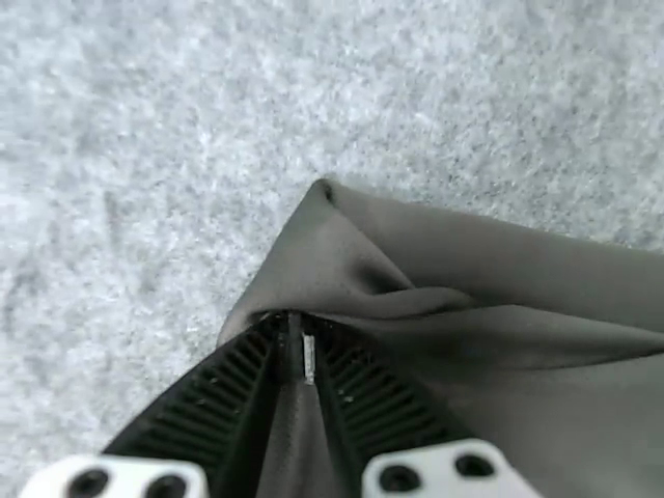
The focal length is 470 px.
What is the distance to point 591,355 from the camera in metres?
0.13

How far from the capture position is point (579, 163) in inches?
4.75

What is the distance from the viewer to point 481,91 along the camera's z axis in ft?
0.37

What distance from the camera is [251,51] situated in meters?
0.11

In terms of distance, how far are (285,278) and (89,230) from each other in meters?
0.05

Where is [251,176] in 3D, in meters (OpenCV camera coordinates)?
(-0.017, -0.016, 0.114)

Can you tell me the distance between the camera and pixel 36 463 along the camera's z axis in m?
0.13

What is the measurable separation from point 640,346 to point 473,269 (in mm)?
54

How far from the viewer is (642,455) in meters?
0.14

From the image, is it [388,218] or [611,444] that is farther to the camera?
[611,444]

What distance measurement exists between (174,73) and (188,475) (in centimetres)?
8.1

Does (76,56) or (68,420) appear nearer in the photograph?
(76,56)

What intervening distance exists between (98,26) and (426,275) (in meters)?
0.09

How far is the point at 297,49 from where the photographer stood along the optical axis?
10.7 centimetres

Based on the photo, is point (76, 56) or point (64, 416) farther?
point (64, 416)

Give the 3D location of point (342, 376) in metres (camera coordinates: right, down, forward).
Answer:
(0.005, 0.028, 0.100)

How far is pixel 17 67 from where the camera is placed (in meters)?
0.10

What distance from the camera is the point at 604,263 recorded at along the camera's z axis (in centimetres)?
12.5

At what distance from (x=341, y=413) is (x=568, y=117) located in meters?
0.09

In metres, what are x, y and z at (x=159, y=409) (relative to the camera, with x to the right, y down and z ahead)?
(-0.030, 0.031, 0.089)

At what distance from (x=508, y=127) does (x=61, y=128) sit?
0.10 meters
